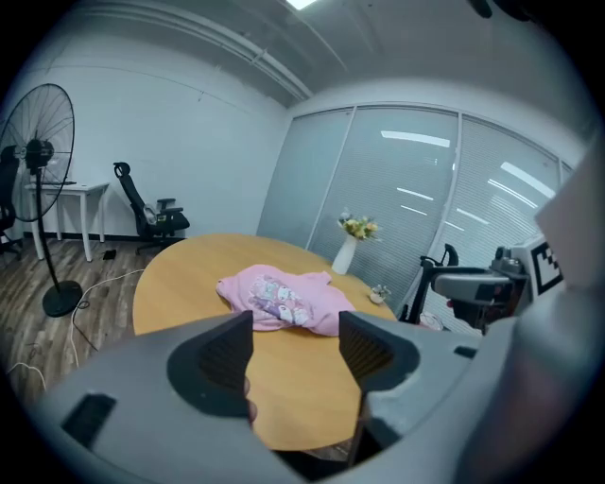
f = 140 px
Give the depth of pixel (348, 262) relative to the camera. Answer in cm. 80.3
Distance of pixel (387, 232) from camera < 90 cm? no
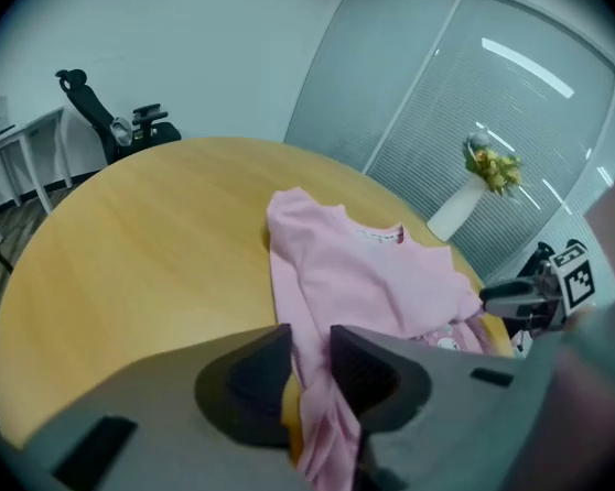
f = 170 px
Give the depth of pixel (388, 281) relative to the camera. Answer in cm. 15.6
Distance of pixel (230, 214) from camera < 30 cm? yes
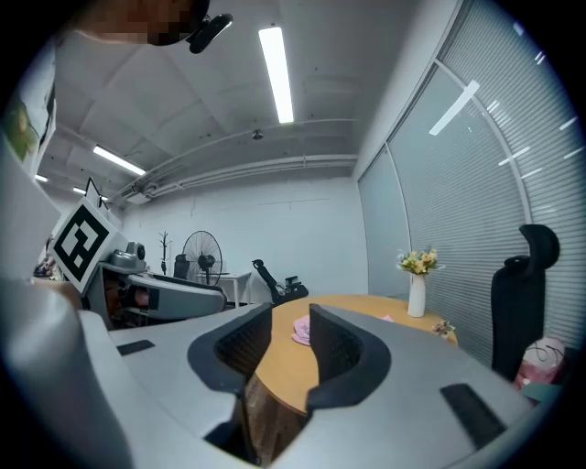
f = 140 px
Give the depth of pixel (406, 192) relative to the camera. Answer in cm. 114.6
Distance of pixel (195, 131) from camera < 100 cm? no
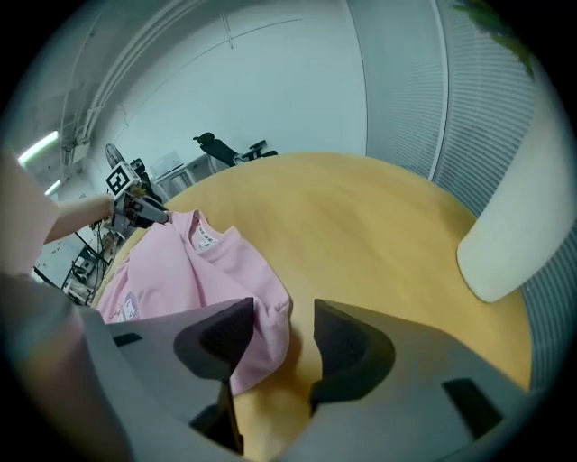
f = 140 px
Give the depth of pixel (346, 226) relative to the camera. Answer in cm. 17.7
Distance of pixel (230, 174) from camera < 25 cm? no
